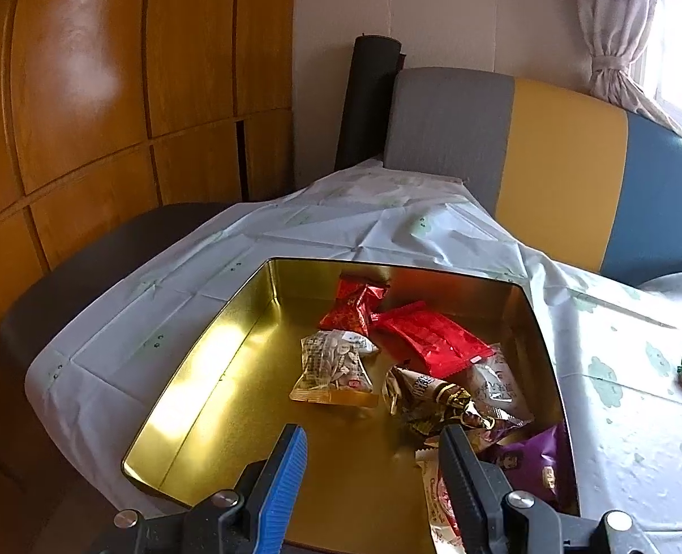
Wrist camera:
<question>Is the spot at 108,447 nearer to the camera than the spot at 637,481, or the other way round?</question>
<answer>spot at 637,481</answer>
<question>Is the spot at 184,399 nearer to the camera than the spot at 357,520, or the other way round?</question>
<answer>spot at 357,520</answer>
<question>Is the spot at 360,181 nearer to the camera than the gold tin at 199,374, or the other way round?</question>
<answer>gold tin at 199,374</answer>
<question>distance camera the spot at 192,467
In centimetres, please. Leave out the unit.</question>
<answer>21</answer>
<question>Tell me how far into the scene the spot at 330,504 sits, measured from the camera. In centimetres, please. Leave out the unit.</question>
<answer>19</answer>
<question>Estimate the true distance between the gold tin at 199,374 and the spot at 357,520. In centimetres, please. Leave out the unit.</question>
<answer>17</answer>
<question>Distance from the spot at 360,181 to the spot at 192,467? In centimetres, please. Leave out the unit.</question>
<answer>76</answer>
<question>Distance, the spot at 637,481 to the spot at 108,447? In centimetres, please. Leave out the unit.</question>
<answer>45</answer>
